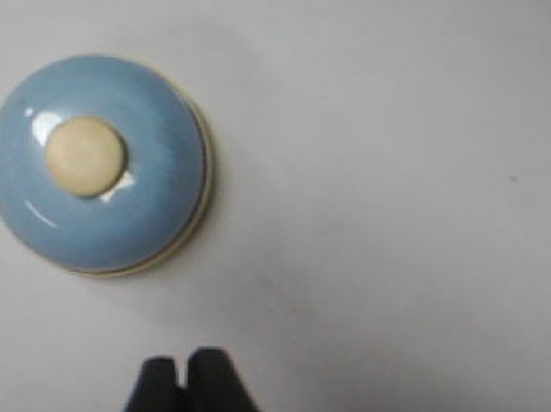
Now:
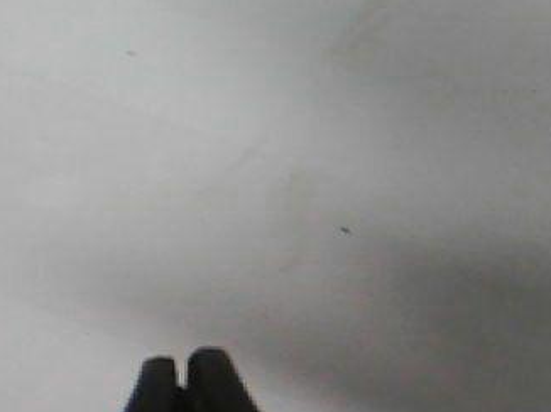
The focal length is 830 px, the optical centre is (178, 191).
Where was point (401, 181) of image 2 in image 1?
out of view
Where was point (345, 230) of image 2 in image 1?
out of view
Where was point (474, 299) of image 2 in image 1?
out of view
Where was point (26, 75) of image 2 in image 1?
[407, 172]
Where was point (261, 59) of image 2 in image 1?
out of view
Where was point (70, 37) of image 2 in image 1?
[463, 150]
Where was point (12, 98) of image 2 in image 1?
[386, 190]
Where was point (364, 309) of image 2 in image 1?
out of view
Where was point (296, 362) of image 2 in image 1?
out of view
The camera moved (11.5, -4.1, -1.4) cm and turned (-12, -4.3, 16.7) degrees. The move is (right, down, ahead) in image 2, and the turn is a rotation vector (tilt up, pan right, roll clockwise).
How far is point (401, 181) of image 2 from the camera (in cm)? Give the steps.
Same point in image 1: out of view, so can't triangulate
Estimated depth ≈ 23.3 cm
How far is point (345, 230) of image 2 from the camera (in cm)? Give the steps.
Same point in image 1: out of view, so can't triangulate
Estimated depth ≈ 23.7 cm
